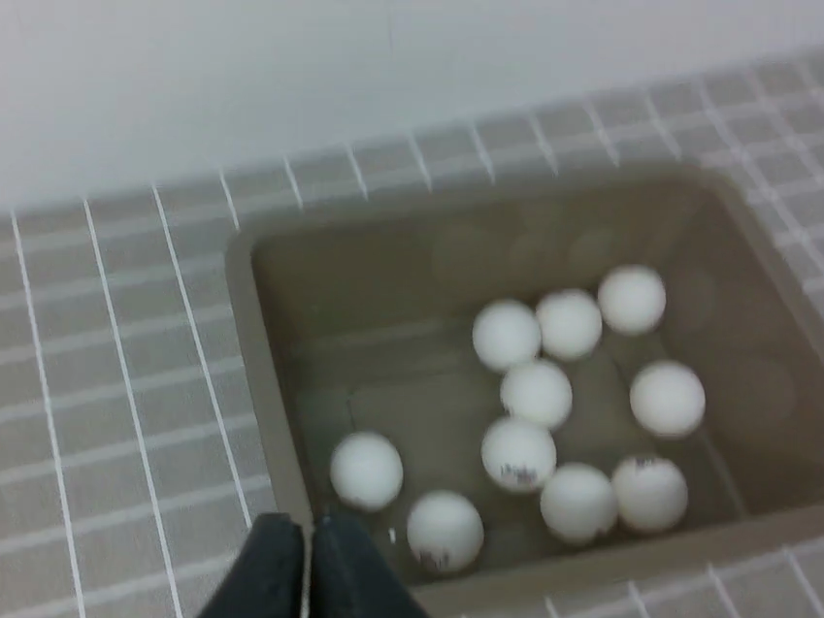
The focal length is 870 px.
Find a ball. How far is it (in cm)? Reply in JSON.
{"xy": [669, 394], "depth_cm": 52.7}
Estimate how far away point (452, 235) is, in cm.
50.2
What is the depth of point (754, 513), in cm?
50.8
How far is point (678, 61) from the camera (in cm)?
68.9
